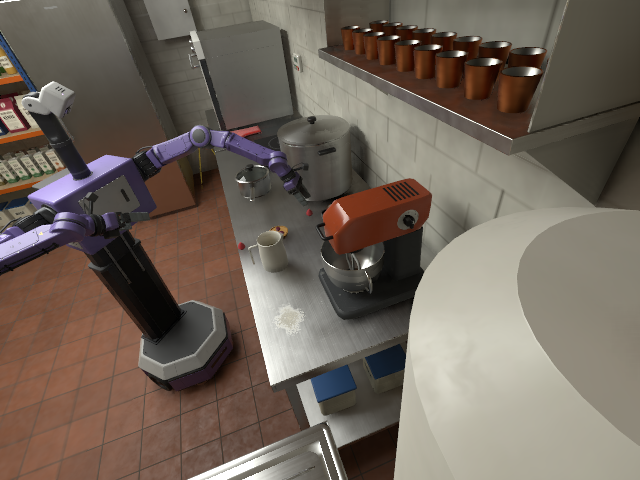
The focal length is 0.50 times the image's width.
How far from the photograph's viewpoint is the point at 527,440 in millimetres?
235

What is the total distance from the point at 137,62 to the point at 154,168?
1803 millimetres

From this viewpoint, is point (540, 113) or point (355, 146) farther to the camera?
point (355, 146)

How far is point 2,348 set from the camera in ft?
7.509

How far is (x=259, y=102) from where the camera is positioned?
2.436 meters

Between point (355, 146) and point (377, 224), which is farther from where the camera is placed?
point (355, 146)

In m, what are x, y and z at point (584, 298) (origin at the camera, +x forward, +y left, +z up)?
(0.287, -0.230, -0.051)

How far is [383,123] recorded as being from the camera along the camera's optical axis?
1.326m

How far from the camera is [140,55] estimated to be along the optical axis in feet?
9.445

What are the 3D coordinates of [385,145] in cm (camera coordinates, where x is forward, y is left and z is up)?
(136.7, -27.1, 39.1)

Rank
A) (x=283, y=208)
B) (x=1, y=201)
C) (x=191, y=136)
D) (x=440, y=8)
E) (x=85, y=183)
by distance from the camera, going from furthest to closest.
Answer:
(x=1, y=201) > (x=283, y=208) > (x=191, y=136) > (x=85, y=183) > (x=440, y=8)

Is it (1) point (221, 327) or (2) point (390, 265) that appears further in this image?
(1) point (221, 327)

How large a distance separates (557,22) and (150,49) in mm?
3581

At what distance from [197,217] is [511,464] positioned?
333.8 cm

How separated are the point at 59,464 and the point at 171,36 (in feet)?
10.818

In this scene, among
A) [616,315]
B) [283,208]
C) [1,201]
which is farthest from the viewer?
[1,201]

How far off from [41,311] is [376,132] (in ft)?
9.180

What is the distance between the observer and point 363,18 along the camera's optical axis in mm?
1045

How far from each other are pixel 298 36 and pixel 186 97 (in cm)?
195.4

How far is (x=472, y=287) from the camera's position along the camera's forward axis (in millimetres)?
339

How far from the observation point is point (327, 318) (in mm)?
1079

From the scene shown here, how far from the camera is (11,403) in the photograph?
1.964 metres

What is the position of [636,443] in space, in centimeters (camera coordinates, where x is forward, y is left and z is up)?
(20.5, -19.6, -12.6)
